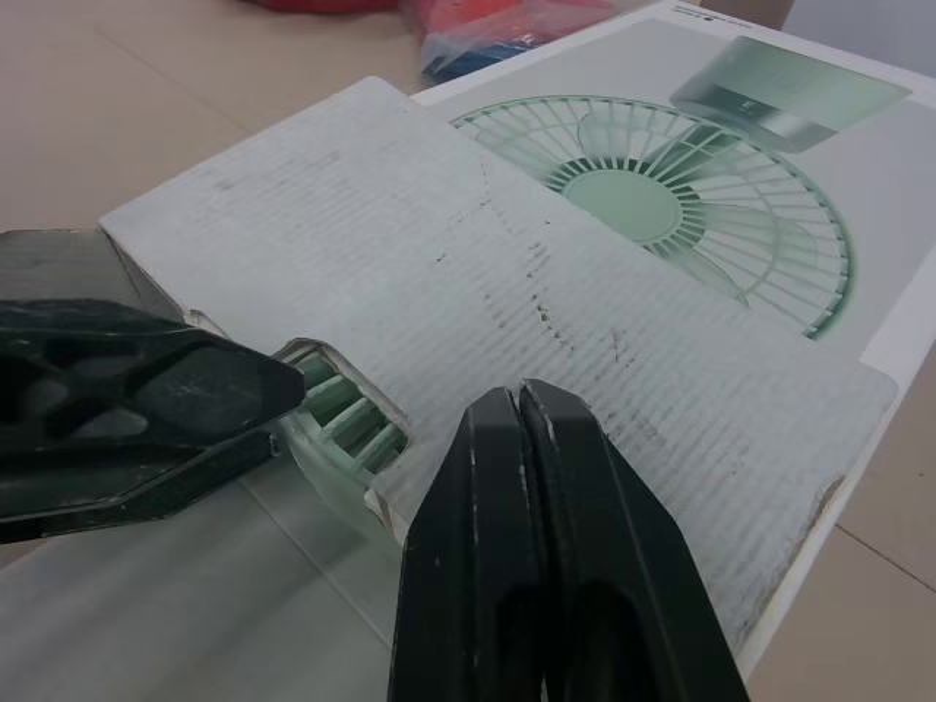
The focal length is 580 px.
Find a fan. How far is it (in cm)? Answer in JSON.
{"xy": [712, 204], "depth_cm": 14.5}
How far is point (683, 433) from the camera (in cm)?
10.1
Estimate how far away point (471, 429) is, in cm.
8.5
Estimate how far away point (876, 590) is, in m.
0.17
